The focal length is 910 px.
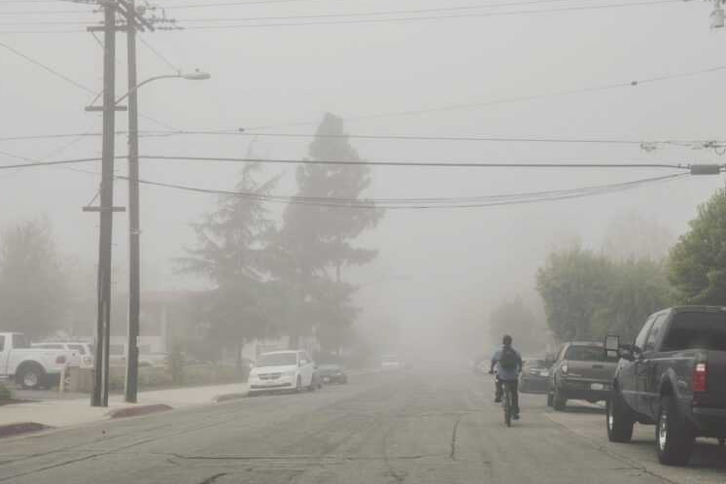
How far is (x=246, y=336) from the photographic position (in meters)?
56.8

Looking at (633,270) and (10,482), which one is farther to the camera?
(633,270)

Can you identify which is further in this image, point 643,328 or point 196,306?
point 196,306

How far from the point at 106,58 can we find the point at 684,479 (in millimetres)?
20896

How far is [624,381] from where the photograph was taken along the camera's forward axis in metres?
14.6

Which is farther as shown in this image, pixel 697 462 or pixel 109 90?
pixel 109 90

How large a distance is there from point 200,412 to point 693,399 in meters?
15.1

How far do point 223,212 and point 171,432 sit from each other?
151 feet

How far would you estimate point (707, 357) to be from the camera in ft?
35.8

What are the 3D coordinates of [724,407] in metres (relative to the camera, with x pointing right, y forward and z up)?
(4.41, 10.82, -2.02)

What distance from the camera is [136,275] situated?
88.0 ft

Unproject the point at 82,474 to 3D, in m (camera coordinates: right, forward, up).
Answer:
(-3.26, 10.61, -2.71)

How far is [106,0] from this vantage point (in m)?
26.5

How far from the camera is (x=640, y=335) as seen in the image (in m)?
14.6

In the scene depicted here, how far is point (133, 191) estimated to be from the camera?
28.0m

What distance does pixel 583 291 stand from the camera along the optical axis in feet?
162

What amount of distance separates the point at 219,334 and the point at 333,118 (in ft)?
94.9

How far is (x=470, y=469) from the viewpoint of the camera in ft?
36.4

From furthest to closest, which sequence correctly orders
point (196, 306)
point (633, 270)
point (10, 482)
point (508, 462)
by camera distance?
point (196, 306)
point (633, 270)
point (508, 462)
point (10, 482)

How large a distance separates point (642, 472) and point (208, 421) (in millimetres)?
10925

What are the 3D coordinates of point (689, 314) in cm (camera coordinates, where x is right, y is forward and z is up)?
(475, 1294, -105)

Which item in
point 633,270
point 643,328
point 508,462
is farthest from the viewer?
point 633,270

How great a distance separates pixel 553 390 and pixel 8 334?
20.3m
